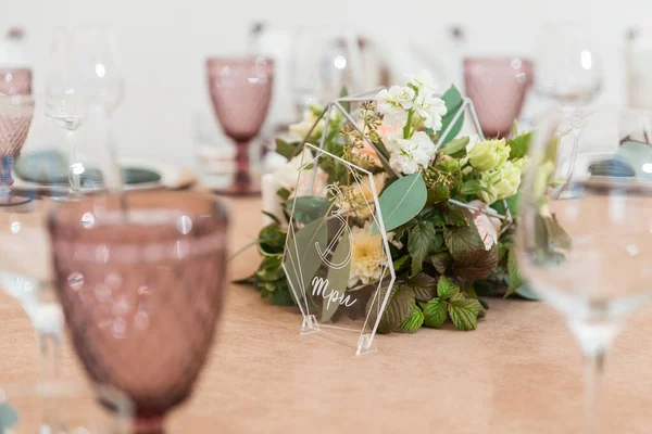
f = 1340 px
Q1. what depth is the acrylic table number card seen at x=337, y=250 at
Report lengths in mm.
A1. About 1147 mm from the camera.

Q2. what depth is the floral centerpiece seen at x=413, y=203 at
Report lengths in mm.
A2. About 1132 mm from the camera.

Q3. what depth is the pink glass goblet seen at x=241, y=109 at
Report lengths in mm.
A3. About 1796 mm from the camera.

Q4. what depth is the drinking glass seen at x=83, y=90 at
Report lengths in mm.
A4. About 1621 mm from the camera.

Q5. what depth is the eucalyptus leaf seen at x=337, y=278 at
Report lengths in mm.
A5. About 1148 mm from the camera.

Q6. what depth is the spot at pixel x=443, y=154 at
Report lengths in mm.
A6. About 1198 mm from the camera.

